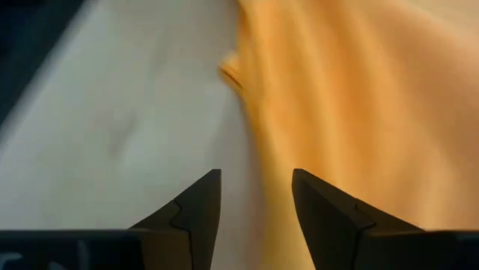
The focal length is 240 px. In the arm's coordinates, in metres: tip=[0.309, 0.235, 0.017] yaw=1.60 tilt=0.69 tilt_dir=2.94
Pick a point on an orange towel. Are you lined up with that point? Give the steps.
Orange towel: pixel (349, 71)
Going straight down, the gripper lands at: (244, 185)
Error right in the picture: about 0.075 m
Error up in the picture: about 0.082 m
Picture right, in the arm's axes = (cos(yaw), sin(yaw)) = (cos(1.60), sin(1.60)) = (-0.029, 1.000)
Picture up, in the arm's axes = (-sin(yaw), cos(yaw)) = (-1.000, -0.029)
Move = error right * picture right + error up * picture up = 0.075 * (-0.029, 1.000) + 0.082 * (-1.000, -0.029) = (-0.084, 0.073) m
Target = tip + move = (0.309, 0.235) + (-0.084, 0.073) = (0.225, 0.308) m
Length of the move = sqrt((-0.084)^2 + 0.073^2) = 0.111 m
Lined up (within 0.02 m)? 0.111 >= 0.02, so no
